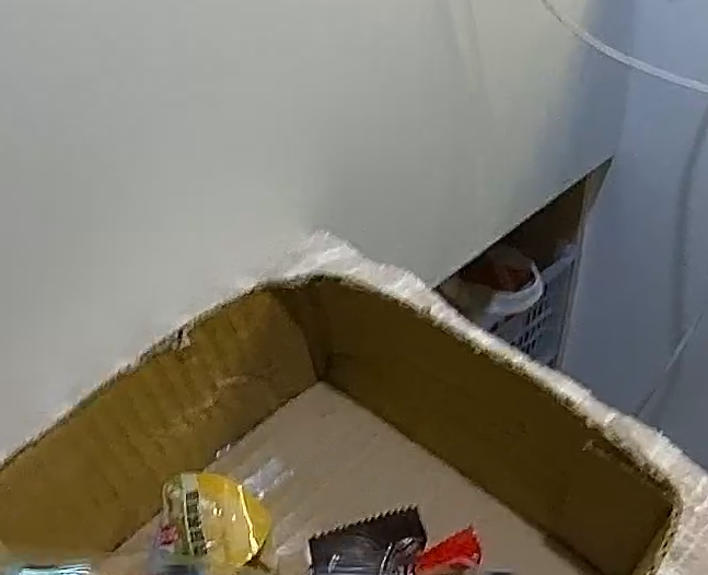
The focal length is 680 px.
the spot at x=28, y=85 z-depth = 24.5 cm
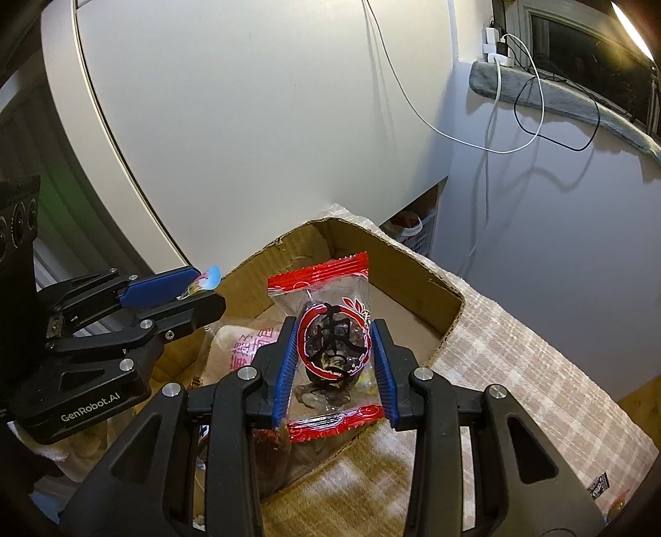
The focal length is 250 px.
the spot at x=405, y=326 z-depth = 22.3 cm
